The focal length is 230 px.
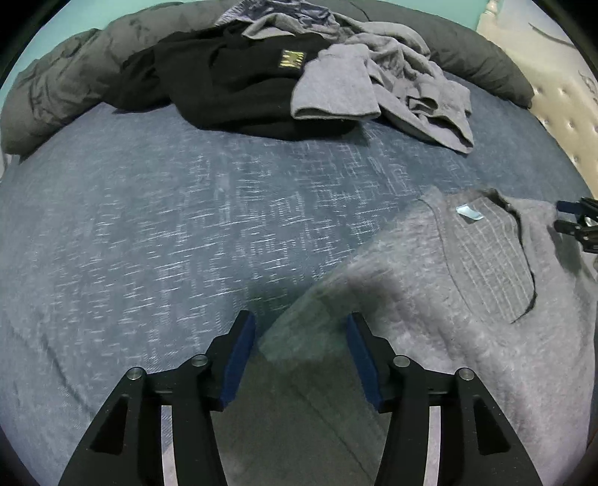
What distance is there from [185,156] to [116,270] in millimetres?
116

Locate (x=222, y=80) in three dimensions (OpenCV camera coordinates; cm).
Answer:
(-8.3, -18.7, 18.5)

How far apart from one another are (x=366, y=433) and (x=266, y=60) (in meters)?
0.336

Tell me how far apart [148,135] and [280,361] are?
26.4 cm

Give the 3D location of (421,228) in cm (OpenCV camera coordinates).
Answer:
(7.8, -1.6, 13.1)

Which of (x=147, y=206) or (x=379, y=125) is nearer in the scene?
(x=147, y=206)

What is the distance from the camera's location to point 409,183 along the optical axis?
188 mm

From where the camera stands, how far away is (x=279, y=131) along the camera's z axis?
186mm

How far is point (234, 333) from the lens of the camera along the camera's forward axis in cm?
9.4

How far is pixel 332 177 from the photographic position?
0.179 meters

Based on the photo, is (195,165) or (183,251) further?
(195,165)

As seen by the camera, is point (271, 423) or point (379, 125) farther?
point (379, 125)

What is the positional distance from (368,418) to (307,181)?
0.551ft

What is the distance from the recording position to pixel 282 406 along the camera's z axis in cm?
10.2

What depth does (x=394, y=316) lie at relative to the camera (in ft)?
0.370

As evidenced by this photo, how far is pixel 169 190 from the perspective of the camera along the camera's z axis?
16.1cm

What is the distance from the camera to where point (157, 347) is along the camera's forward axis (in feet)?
0.370
